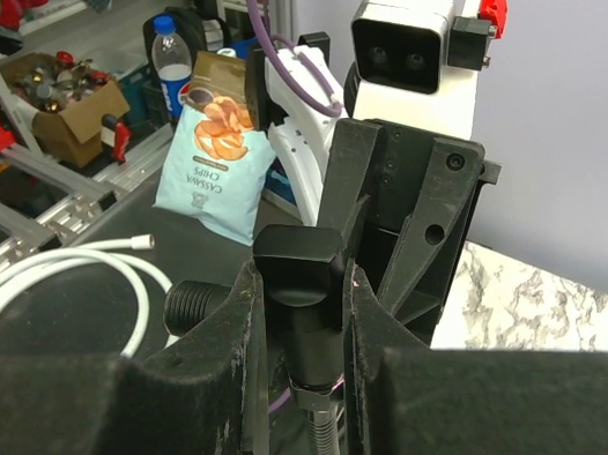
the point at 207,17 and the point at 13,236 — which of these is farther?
the point at 207,17

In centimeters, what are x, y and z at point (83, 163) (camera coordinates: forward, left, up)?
(198.2, 94.1, 27.6)

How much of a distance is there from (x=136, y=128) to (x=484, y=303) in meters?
1.988

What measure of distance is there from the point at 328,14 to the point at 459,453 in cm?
68.7

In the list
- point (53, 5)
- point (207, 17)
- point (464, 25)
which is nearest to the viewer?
point (464, 25)

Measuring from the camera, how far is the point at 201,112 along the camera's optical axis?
2.405 feet

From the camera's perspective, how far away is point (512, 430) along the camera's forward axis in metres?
0.030

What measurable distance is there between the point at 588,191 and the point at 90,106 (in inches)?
73.06

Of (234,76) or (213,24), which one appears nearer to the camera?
(234,76)

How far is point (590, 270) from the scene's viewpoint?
68.0cm

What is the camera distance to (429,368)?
0.110 ft

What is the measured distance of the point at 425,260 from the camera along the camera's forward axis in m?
0.186

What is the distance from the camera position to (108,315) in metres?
0.646

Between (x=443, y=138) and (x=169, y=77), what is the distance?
0.729 metres

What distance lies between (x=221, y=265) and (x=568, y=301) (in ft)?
1.709

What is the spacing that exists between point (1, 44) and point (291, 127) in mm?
1689

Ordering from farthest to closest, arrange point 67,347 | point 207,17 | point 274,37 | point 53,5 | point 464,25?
point 207,17
point 53,5
point 67,347
point 274,37
point 464,25

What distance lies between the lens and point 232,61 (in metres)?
0.734

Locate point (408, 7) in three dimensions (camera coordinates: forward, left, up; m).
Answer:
(0.187, -0.044, 0.093)

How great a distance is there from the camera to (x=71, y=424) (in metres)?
0.034

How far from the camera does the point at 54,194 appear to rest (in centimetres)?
83.2

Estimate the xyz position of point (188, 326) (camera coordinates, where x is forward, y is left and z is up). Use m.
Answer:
(0.154, 0.038, -0.033)

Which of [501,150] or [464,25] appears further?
[501,150]
